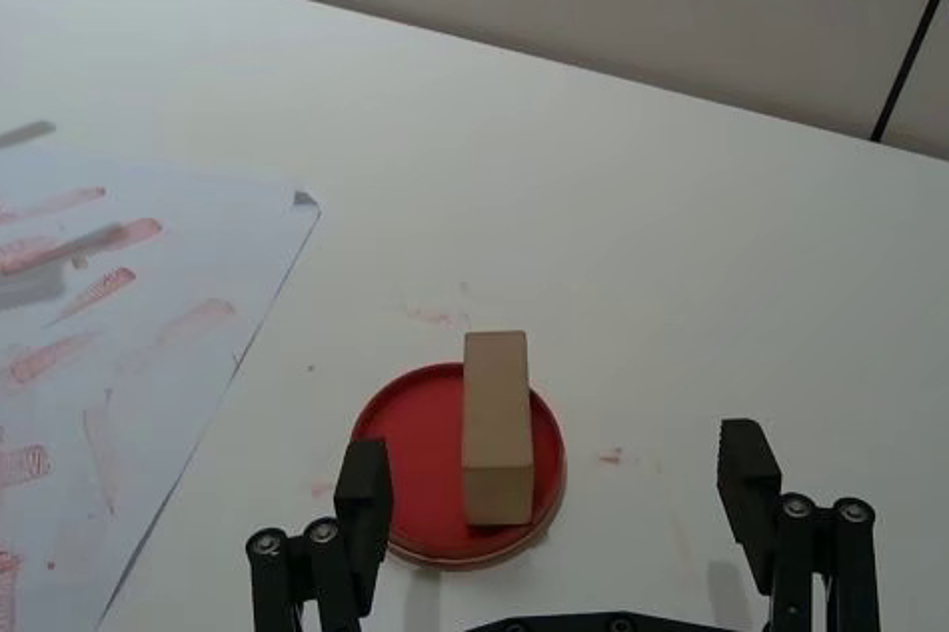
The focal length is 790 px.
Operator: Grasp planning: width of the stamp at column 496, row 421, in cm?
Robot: 1.8 cm
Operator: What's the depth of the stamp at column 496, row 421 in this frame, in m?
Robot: 0.217 m
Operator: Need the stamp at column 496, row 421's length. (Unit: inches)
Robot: 2.2 in
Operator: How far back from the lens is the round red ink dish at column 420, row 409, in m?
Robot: 0.259 m
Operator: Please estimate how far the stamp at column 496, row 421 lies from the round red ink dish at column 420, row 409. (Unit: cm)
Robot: 5.1 cm
